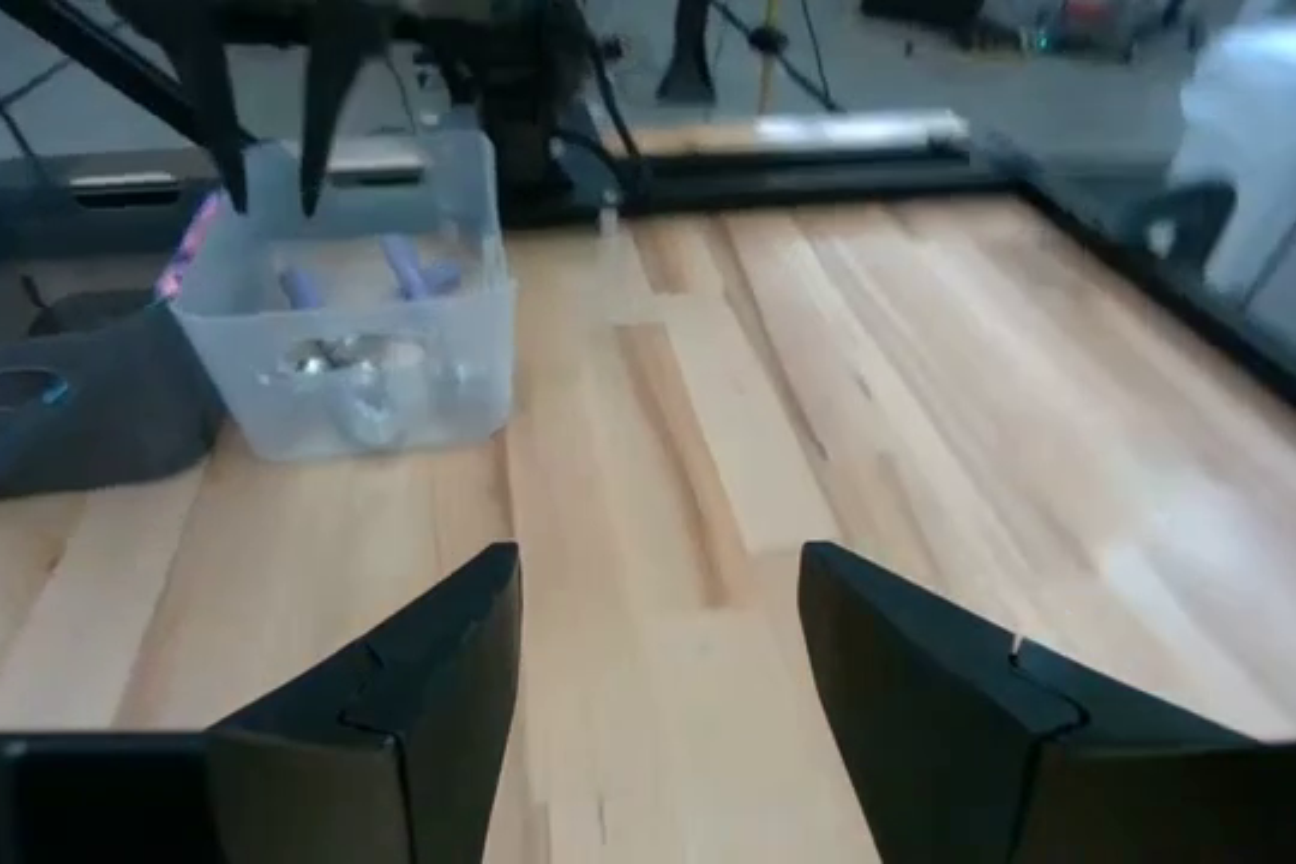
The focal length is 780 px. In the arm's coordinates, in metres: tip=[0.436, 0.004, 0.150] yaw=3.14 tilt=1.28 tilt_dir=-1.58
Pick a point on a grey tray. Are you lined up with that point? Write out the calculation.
Grey tray: at (3, 382)
Going straight down, the gripper lands: below the image
Error right in the image: about -0.245 m
Error up in the image: about 0.179 m
Image right, in the arm's axes = (cos(yaw), sin(yaw)) = (cos(3.14), sin(3.14)) = (-1.000, 0.002)
Image up, in the arm's axes = (-sin(yaw), cos(yaw)) = (-0.002, -1.000)
Move = error right * image right + error up * image up = -0.245 * (-1.000, 0.002) + 0.179 * (-0.002, -1.000) = (0.245, -0.179) m
Target = tip + move = (0.436, 0.004) + (0.245, -0.179) = (0.681, -0.175) m
Length of the move = sqrt(0.245^2 + (-0.179)^2) = 0.303 m
Lined up (within 0.02 m)? 0.303 >= 0.02, so no
